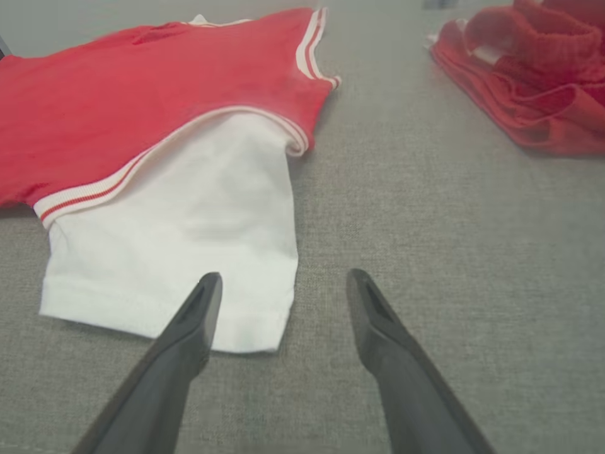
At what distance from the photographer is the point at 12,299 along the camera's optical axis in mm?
141

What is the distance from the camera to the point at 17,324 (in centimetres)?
13.5

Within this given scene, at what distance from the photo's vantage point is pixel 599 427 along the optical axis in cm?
9.5

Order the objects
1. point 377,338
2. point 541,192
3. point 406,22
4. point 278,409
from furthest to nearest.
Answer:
1. point 406,22
2. point 541,192
3. point 278,409
4. point 377,338

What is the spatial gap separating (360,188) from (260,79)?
131mm

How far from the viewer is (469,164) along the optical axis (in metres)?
0.158

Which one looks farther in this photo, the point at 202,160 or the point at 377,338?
the point at 202,160

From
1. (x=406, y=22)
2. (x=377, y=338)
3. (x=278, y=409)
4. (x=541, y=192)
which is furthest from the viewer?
(x=406, y=22)

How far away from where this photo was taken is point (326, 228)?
0.144 metres

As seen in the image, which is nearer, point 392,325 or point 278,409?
point 392,325

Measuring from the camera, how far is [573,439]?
9.4 cm

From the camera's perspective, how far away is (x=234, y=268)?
0.433 ft

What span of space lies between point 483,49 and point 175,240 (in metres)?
0.226

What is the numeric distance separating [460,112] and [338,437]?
17.4cm

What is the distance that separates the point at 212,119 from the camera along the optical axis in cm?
14.6

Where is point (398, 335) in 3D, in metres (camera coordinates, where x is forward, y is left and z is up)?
(0.078, -0.023, -0.027)

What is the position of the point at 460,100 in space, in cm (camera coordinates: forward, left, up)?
(18.9, -9.3, 7.5)

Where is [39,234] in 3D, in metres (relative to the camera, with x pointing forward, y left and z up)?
(0.162, 0.149, -0.005)

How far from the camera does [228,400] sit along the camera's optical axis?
0.112 meters

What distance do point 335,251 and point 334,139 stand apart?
0.074 m

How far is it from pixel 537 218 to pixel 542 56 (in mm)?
100

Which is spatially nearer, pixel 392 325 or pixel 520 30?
pixel 392 325
